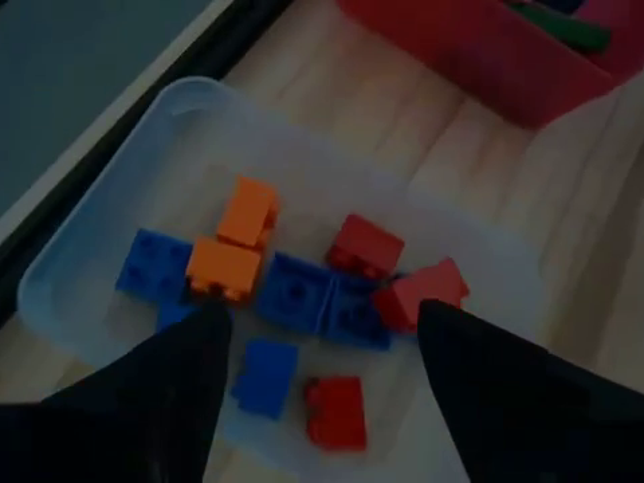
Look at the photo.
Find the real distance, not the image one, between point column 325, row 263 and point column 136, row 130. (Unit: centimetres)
I'd say 12 cm.
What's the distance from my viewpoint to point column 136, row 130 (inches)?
Roughly 7 in from the viewpoint.
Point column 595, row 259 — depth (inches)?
It's about 11 in away.
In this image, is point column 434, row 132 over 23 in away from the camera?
no
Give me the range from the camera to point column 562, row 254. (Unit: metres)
The camera is 0.27 m from point column 562, row 254.
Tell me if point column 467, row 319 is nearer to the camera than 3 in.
no
